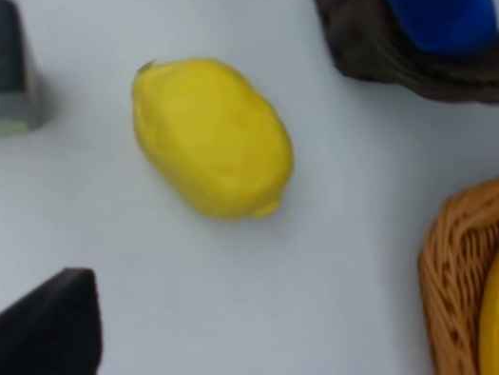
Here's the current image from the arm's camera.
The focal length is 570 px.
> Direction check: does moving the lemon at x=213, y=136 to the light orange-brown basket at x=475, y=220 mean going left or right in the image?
right
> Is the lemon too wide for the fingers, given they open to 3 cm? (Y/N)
Y.
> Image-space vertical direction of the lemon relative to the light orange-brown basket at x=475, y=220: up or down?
up
